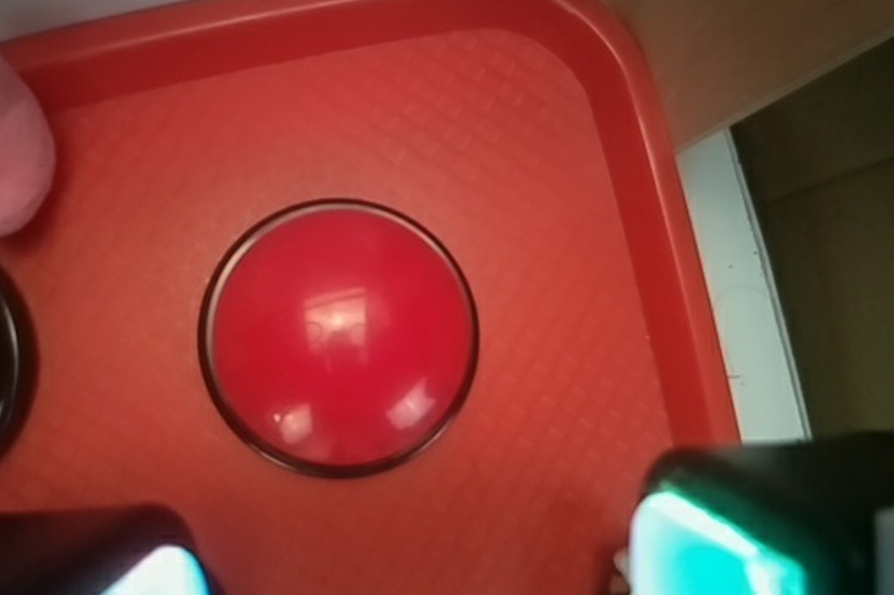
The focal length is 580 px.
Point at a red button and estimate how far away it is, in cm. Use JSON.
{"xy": [370, 331], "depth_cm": 15.8}
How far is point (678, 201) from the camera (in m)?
0.18
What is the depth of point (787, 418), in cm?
21.1
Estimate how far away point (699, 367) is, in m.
0.19
